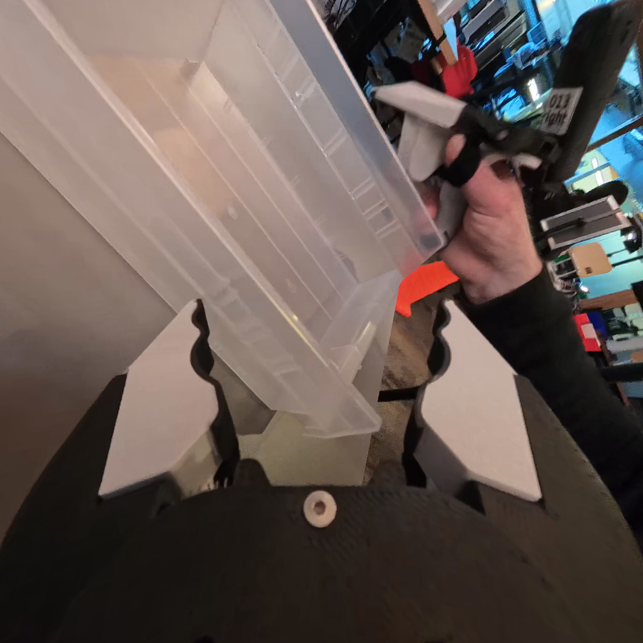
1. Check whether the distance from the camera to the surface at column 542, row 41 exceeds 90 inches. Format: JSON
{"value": true}
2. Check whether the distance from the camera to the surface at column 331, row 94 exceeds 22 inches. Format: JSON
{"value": false}
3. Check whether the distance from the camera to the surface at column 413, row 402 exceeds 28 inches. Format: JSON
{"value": true}
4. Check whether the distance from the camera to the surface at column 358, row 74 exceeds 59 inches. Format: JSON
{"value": true}
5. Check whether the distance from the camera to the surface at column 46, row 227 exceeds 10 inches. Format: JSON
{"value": false}
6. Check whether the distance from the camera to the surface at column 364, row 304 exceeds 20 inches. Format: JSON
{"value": false}
